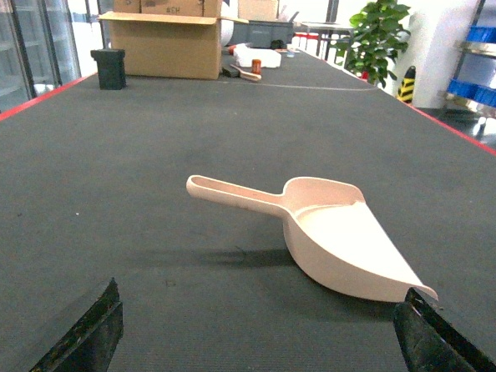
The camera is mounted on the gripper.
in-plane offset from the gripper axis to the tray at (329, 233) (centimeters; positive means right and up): [+12.4, -20.6]
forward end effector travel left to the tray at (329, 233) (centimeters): 32.0
